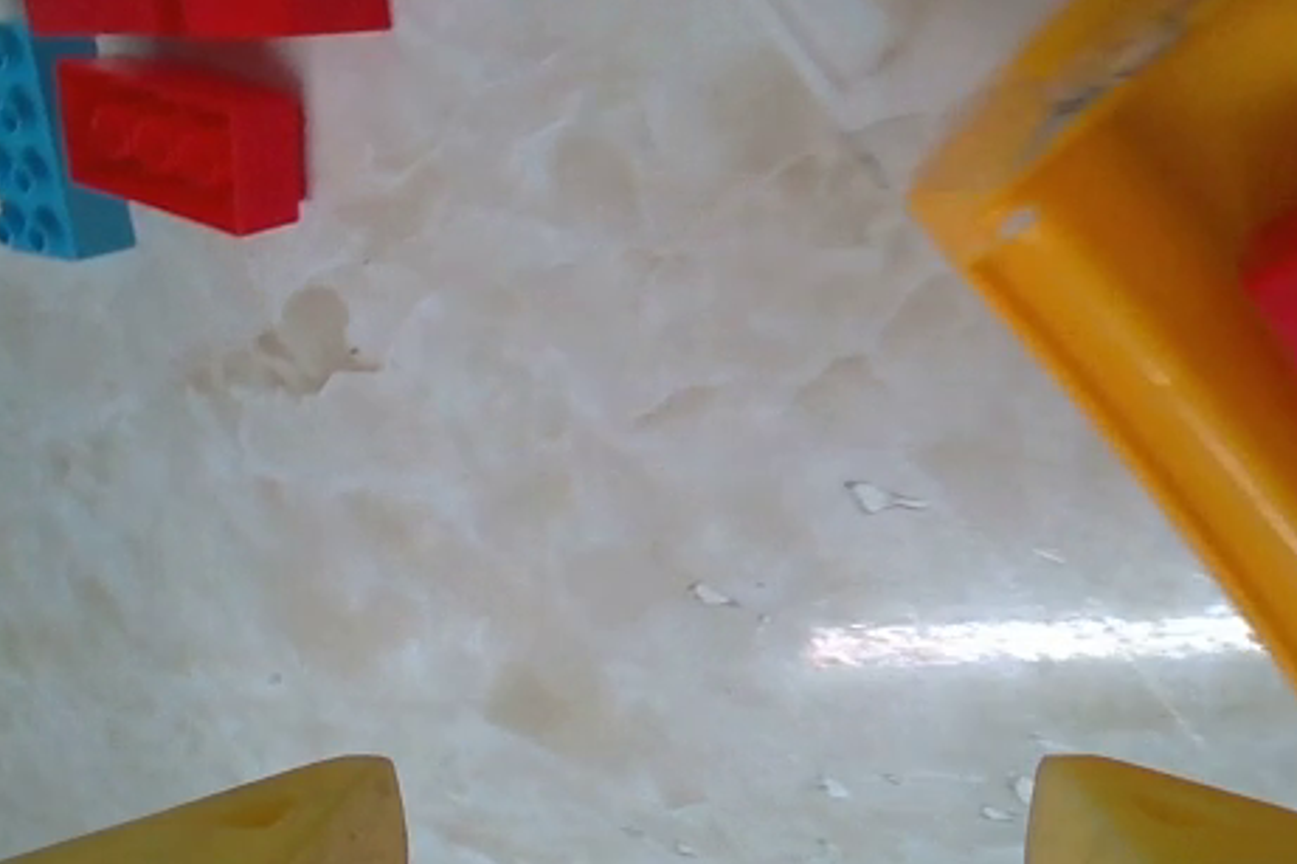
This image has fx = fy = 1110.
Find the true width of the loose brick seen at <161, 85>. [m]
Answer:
About 0.038 meters across.
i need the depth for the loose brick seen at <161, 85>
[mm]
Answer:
Close to 261 millimeters.
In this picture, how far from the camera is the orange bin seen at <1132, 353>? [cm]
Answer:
Somewhere near 15.2 centimeters.
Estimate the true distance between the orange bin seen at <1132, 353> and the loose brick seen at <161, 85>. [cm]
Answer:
approx 22.8 centimeters
